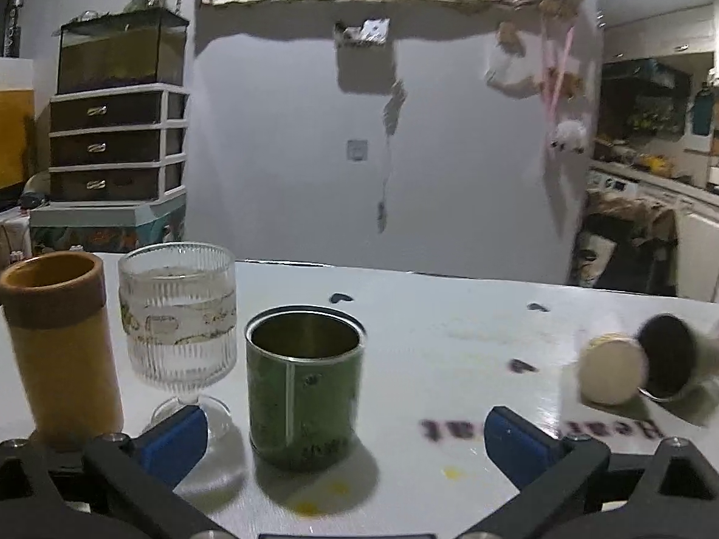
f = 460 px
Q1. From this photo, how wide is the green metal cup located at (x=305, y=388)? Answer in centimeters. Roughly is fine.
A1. 7 cm

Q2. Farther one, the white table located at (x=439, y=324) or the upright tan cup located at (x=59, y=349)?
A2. the white table

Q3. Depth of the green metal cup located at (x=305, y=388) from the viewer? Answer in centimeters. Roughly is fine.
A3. 25 cm

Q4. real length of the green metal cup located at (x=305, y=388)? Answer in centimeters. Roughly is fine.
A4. 11 cm

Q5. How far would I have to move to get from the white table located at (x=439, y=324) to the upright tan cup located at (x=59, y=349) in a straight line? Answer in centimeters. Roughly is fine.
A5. 38 cm

